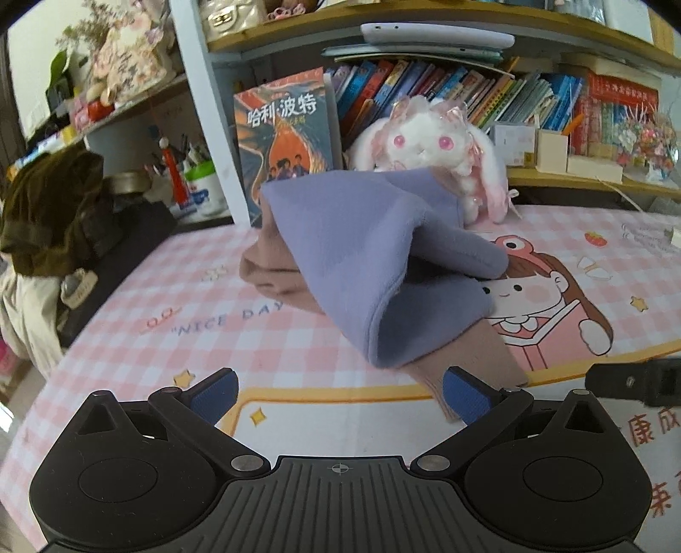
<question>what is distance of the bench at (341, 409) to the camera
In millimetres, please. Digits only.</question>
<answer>230</answer>
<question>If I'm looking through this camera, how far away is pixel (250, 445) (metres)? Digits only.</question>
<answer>0.214</answer>
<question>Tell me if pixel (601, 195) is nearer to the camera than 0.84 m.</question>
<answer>yes</answer>
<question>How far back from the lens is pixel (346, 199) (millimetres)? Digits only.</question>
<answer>254</answer>
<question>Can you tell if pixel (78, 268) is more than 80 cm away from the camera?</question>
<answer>no</answer>
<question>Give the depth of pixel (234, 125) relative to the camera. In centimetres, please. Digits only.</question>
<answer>46.0</answer>
